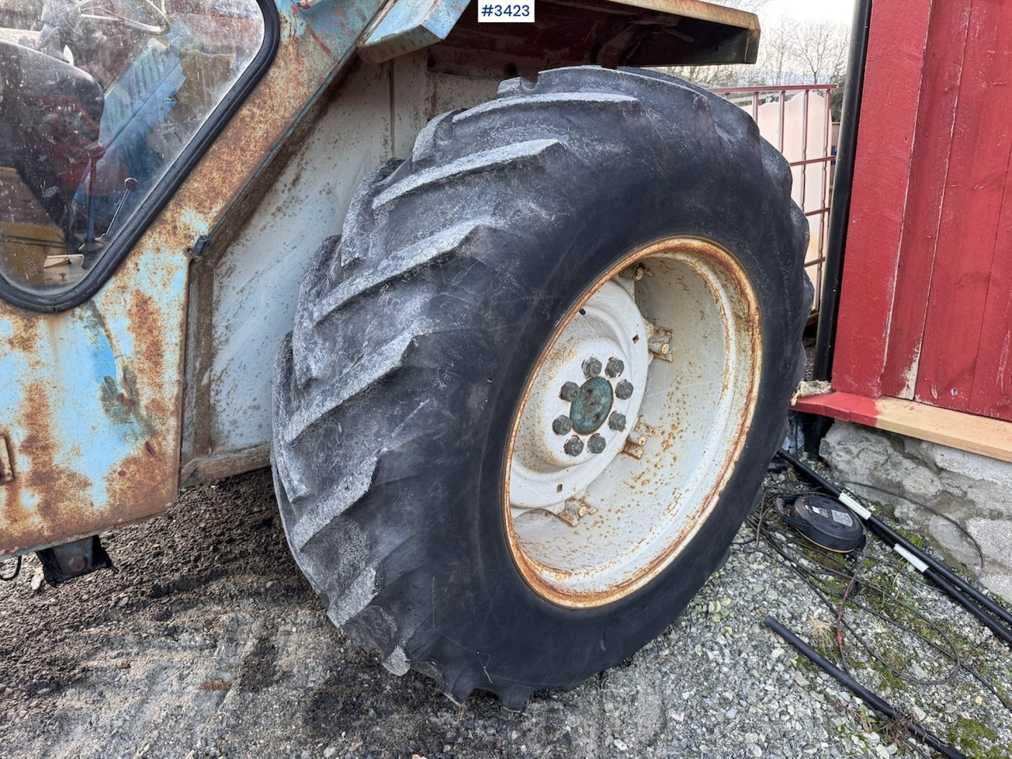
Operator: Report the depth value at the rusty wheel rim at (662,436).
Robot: Around 2.40 metres.
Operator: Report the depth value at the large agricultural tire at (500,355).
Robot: Around 1.67 metres.
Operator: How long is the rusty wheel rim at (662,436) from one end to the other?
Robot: close to 0.96 metres
